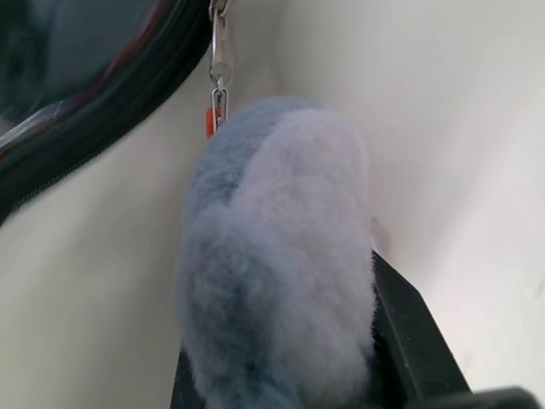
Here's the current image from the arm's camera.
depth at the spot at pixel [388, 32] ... 15.6 centimetres.
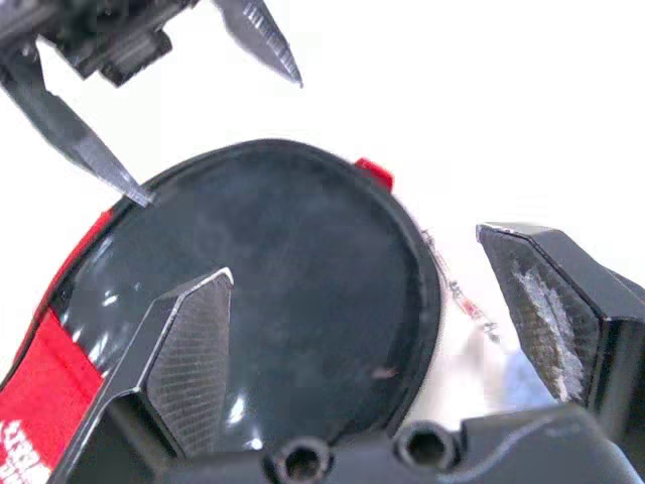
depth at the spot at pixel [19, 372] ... 18.4 centimetres.
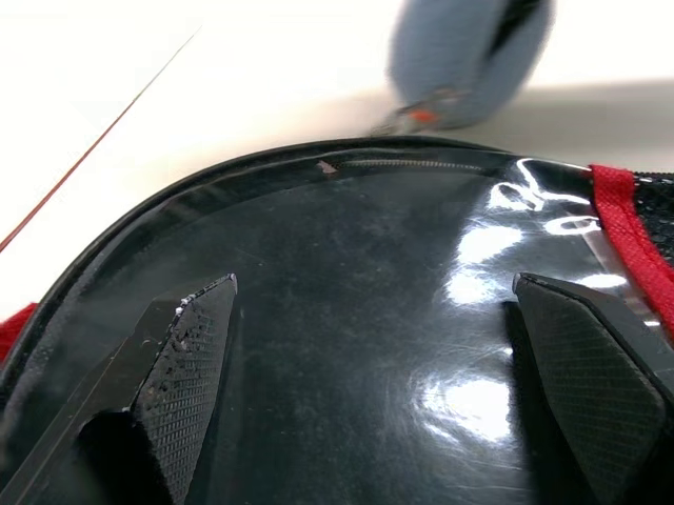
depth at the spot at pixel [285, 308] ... 10.9 centimetres.
